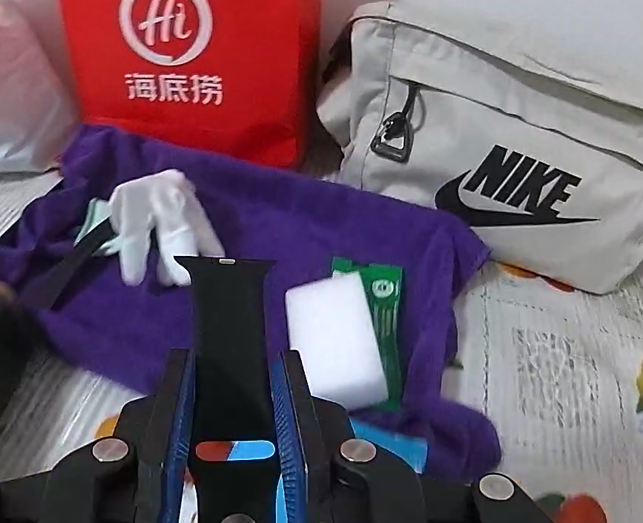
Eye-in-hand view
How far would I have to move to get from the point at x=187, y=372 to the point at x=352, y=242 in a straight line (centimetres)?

27.5 cm.

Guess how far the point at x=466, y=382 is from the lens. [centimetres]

29.3 cm.

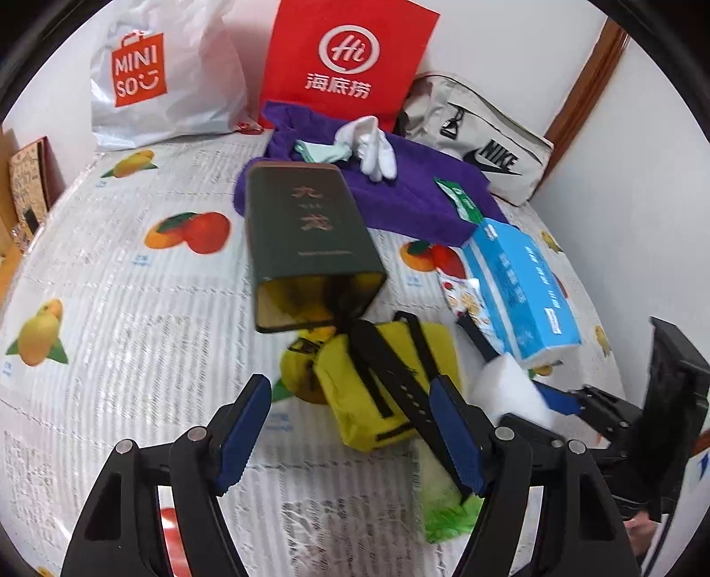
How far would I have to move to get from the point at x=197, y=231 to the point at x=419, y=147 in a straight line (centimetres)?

36.3 cm.

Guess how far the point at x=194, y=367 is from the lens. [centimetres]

15.2 cm.

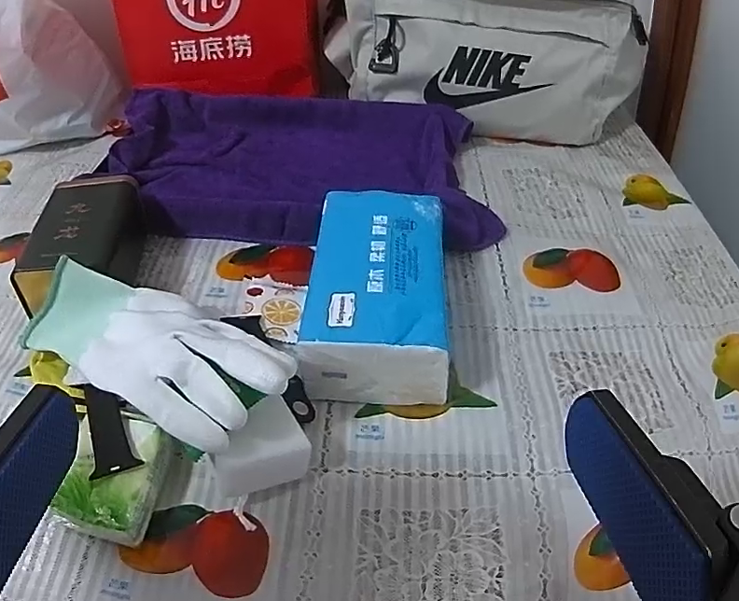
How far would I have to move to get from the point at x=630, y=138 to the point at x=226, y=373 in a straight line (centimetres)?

56.7 cm.

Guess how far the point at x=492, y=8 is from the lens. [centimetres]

55.3 cm.

